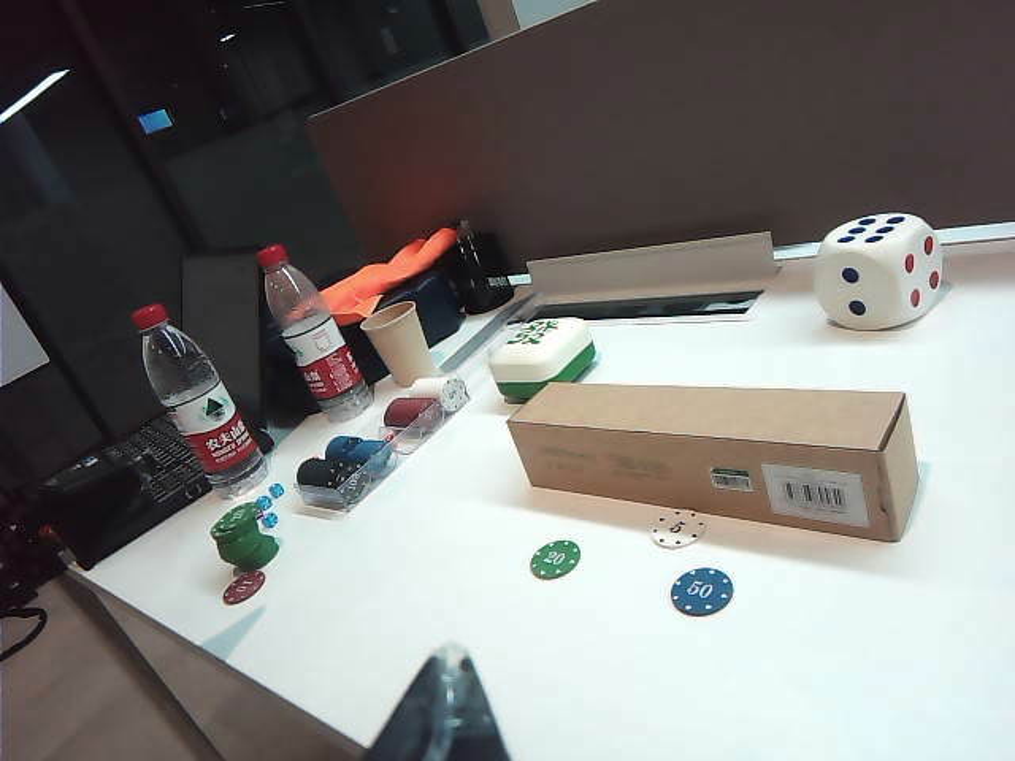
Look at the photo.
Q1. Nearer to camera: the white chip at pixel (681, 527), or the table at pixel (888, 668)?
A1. The table

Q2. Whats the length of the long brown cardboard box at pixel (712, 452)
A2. 29.2 cm

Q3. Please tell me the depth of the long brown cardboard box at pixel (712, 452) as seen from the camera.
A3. 48.2 cm

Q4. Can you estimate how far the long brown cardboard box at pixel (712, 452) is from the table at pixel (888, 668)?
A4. 16.2 cm

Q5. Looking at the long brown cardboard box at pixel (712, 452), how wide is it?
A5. 9.0 cm

